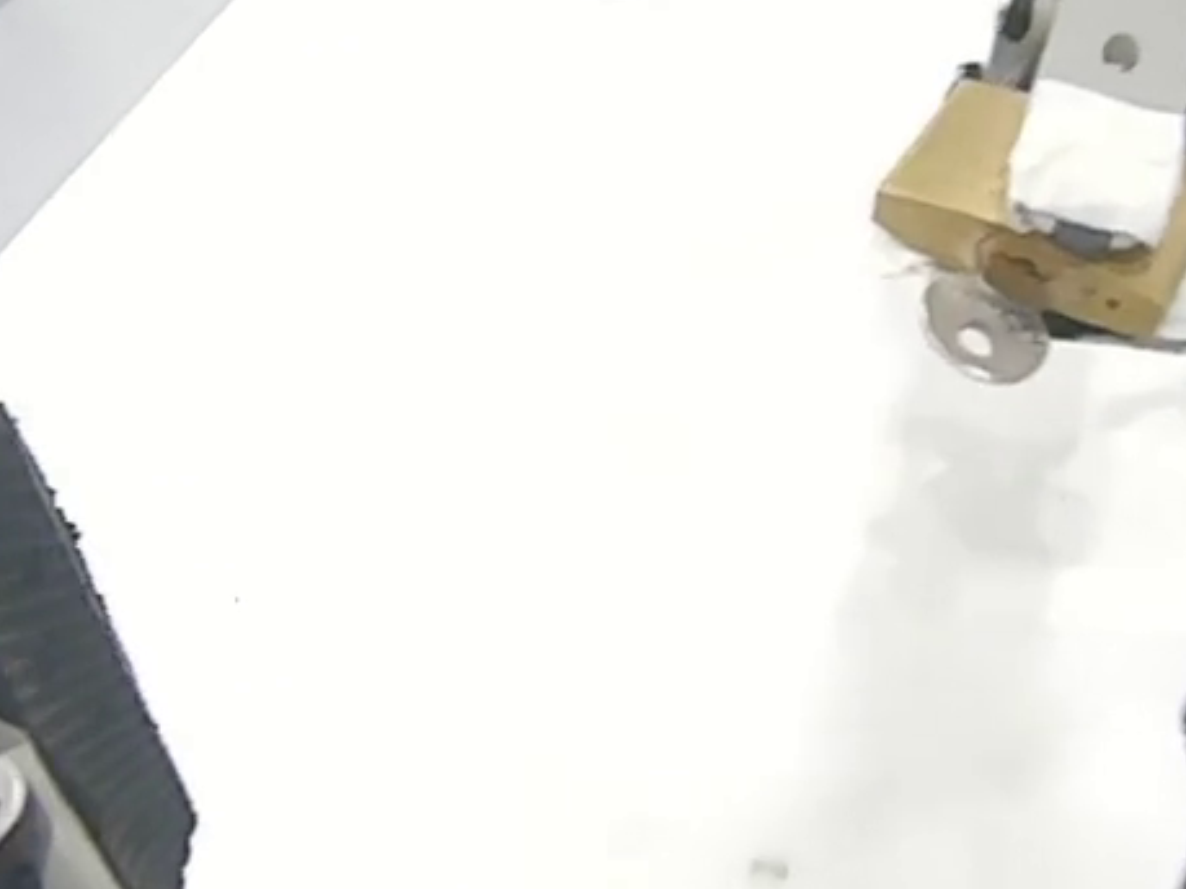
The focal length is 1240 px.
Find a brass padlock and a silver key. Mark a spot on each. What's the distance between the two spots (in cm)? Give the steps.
Brass padlock: at (957, 171), depth ≈ 18.3 cm
Silver key: at (983, 329), depth ≈ 18.1 cm
Offset across the image ≈ 2.4 cm
Depth offset = 18.3 - 18.1 = 0.2 cm
Straight-line distance = sqrt(offset across the image^2 + depth offset^2) = sqrt(2.4^2 + 0.2^2) = 2.4 cm
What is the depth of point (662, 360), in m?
0.411
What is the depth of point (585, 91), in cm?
52.8
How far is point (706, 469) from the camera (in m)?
0.375
